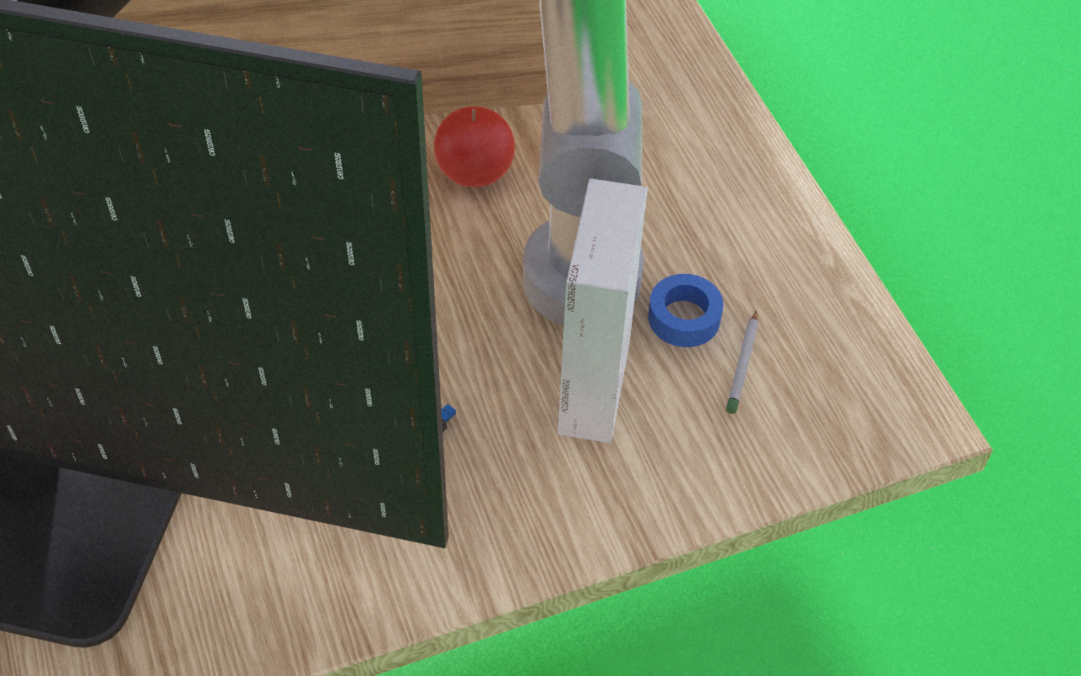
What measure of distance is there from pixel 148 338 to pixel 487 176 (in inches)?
16.12

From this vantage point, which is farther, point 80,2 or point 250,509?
point 250,509

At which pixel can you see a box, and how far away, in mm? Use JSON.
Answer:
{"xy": [600, 308], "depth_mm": 888}

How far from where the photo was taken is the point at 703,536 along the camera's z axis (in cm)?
96.2

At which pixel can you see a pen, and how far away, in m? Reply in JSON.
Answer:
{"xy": [742, 364], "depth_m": 1.037}

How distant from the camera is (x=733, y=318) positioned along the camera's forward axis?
107.1 cm

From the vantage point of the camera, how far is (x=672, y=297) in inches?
42.22

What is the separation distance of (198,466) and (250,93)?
32.3cm

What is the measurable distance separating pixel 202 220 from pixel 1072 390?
5.001 feet

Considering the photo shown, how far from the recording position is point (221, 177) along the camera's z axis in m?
0.642

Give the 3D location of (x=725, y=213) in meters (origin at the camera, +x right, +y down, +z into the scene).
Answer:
(0.143, -0.096, 1.132)

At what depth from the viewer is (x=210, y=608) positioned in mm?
924

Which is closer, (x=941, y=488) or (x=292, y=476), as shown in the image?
(x=292, y=476)

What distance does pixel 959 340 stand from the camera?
1972mm

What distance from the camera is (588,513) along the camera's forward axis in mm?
971

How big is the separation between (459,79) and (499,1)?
0.083 metres

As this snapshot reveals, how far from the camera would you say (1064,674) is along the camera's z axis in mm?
1687

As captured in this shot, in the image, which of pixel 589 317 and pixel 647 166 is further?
pixel 647 166

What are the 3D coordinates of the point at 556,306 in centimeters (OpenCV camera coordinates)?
(1.1, -2.3, 104.5)
